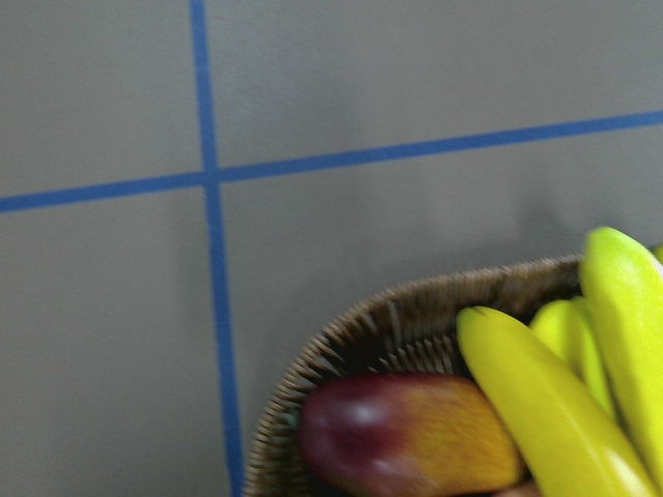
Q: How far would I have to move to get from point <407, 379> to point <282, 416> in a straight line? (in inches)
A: roughly 2.7 inches
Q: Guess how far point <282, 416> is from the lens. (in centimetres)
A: Around 24.8 centimetres.
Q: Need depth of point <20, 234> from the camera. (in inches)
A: The depth is 11.7 inches.
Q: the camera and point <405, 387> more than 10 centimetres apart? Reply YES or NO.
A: YES
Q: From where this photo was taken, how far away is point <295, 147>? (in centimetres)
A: It's 32.0 centimetres away.
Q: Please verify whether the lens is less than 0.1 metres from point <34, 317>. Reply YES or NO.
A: NO
